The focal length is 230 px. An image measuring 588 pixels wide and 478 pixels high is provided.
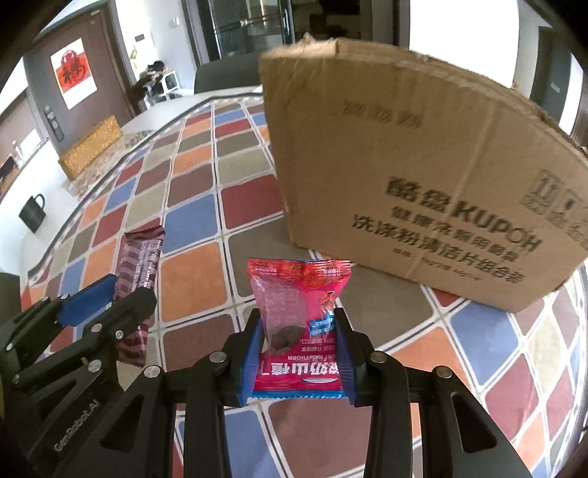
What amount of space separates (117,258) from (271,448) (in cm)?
25.9

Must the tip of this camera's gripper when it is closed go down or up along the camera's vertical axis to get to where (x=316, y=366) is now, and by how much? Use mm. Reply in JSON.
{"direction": "down", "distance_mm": 20}

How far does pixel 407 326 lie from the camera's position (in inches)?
5.83

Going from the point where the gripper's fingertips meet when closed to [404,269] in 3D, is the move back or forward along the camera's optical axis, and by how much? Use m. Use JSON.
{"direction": "forward", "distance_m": 0.025}

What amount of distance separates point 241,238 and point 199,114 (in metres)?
0.467

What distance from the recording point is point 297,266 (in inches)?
4.50

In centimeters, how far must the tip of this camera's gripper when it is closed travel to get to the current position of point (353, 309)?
5.1

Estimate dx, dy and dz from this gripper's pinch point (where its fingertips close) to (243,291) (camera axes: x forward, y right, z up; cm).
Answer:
(4.9, -4.4, 0.6)

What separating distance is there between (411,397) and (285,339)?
0.214ft

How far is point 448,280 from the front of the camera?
5.52 inches

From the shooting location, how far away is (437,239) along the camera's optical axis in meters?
0.115

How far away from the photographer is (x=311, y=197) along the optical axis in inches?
5.29

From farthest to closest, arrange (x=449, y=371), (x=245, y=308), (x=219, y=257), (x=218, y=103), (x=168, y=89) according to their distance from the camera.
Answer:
1. (x=168, y=89)
2. (x=218, y=103)
3. (x=219, y=257)
4. (x=245, y=308)
5. (x=449, y=371)

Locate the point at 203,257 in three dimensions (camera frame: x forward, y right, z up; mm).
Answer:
(200, -89, -4)

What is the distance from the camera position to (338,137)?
0.094 metres

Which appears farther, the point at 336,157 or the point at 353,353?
the point at 336,157

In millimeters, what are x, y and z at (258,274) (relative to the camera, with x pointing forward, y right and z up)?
(113, -20, -10)

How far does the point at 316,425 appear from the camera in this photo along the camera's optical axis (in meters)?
0.116

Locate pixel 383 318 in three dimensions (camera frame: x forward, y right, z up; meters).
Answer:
(0.154, 0.064, -0.048)

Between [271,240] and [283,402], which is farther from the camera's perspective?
[271,240]

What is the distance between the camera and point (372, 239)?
143mm

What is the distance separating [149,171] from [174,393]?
15.20 inches

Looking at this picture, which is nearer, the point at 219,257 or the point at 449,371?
the point at 449,371

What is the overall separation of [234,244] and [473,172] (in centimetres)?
19.2

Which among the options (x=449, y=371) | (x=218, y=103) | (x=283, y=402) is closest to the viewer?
(x=449, y=371)

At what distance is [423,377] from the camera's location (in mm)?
68
